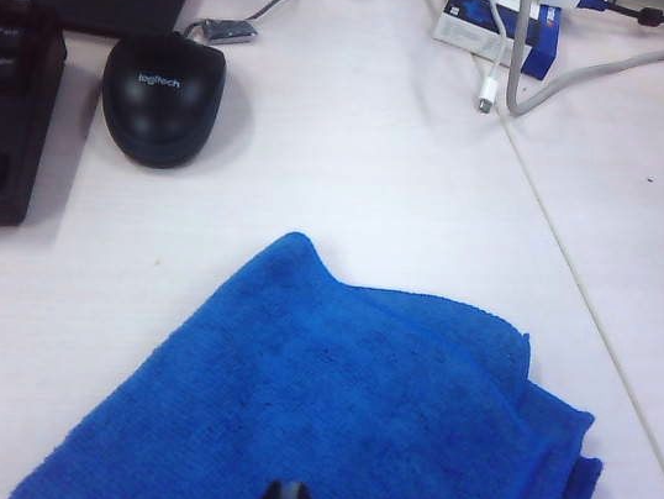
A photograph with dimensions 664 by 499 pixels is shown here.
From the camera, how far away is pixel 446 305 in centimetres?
24.8

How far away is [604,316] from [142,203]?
24.7 cm

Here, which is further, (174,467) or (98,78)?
(98,78)

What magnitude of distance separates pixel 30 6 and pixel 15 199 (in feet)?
0.39

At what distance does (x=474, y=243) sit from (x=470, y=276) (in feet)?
0.08

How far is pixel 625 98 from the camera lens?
471 millimetres

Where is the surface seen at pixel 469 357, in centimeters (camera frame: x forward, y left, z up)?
(22.9, -5.7, -4.5)

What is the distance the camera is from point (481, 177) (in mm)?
356

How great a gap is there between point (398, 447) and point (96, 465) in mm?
101

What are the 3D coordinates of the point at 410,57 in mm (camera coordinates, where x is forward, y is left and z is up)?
(439, -61, 149)

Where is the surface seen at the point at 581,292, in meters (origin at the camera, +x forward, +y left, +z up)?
(0.308, -0.138, -0.024)

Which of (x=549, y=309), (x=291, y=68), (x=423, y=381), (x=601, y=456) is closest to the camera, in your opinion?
(x=423, y=381)

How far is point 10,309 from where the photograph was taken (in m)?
0.23

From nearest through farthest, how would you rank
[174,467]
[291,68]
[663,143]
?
1. [174,467]
2. [291,68]
3. [663,143]

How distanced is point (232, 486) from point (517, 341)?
13.5 centimetres

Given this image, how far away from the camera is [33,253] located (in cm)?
24.9

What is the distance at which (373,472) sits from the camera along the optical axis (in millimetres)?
192

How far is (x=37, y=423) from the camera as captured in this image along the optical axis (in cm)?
20.2

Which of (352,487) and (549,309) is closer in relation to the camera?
(352,487)

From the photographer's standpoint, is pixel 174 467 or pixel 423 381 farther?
pixel 423 381

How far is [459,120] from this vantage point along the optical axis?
0.39 meters

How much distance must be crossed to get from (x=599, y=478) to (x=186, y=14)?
15.09 inches

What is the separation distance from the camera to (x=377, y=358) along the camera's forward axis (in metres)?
0.22
